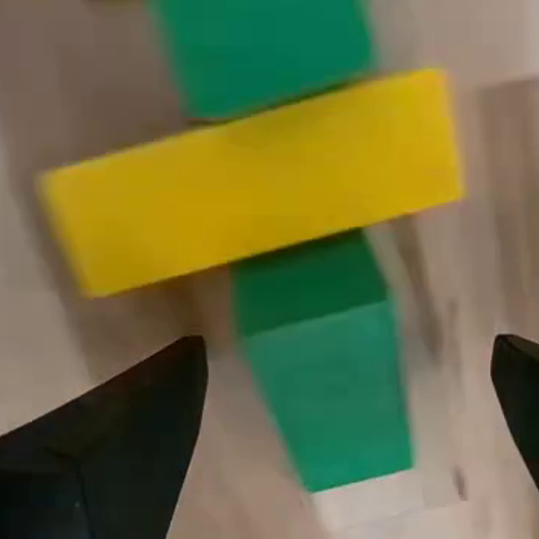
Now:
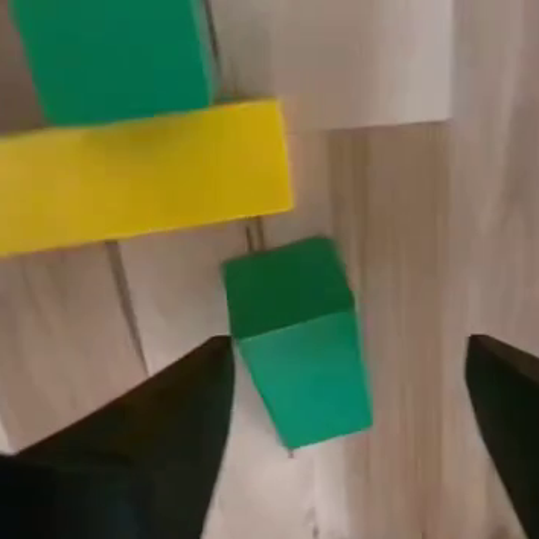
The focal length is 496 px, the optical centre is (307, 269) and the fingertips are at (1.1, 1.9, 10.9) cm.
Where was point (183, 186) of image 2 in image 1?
[331, 181]
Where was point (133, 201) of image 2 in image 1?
[274, 203]
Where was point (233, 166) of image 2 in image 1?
[389, 149]
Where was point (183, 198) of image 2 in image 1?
[331, 196]
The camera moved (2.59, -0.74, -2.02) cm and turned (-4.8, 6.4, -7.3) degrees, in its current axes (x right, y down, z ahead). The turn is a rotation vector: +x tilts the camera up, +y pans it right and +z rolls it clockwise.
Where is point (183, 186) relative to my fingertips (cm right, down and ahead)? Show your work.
Match in image 1: (331, 181)
Lens distortion: small
With the camera's turn undone = (331, 181) rotated by (4.8, -6.4, 7.3) degrees = (289, 138)
Parallax in x = 289 - 183 = 106 px
Pixels from centre = 289 - 307 = -18 px
Depth = (focal length × move right - pixels from centre × move ahead) / parallax = (496 × 2.59 - (-18) × (-2.02)) / 106 = (1284.64 - 36.36) / 106 = 1248.28 / 106 = 11.8 cm
Right of the camera = (x - centre x) × depth / focal length = (183 - 307) × 11.8 / 496 = -3.0 cm
Down from the camera = (y - centre y) × depth / focal length = (186 - 269) × 11.8 / 496 = -2.0 cm
From the fingertips = (right, down, depth) - fingertips = (-3.0, -2.0, 11.8) - (1.1, 1.9, 10.9) = (-4.1, -3.9, 0.9) cm
Between the fingers? no
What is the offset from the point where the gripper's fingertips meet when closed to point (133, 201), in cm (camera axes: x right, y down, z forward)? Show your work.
Match in image 1: (274, 203)
Lens distortion: small
With the camera's turn undone = (274, 203) rotated by (4.8, -6.4, 7.3) degrees = (229, 152)
Parallax in x = 229 - 133 = 96 px
Pixels from centre = 229 - 307 = -78 px
Depth = (focal length × move right - pixels from centre × move ahead) / parallax = (496 × 2.59 - (-78) × (-2.02)) / 96 = (1284.64 - 157.56) / 96 = 1127.08 / 96 = 11.7 cm
Right of the camera = (x - centre x) × depth / focal length = (133 - 307) × 11.7 / 496 = -4.1 cm
Down from the camera = (y - centre y) × depth / focal length = (201 - 269) × 11.7 / 496 = -1.6 cm
From the fingertips = (right, down, depth) - fingertips = (-4.1, -1.6, 11.7) - (1.1, 1.9, 10.9) = (-5.2, -3.5, 0.8) cm
Between the fingers? no
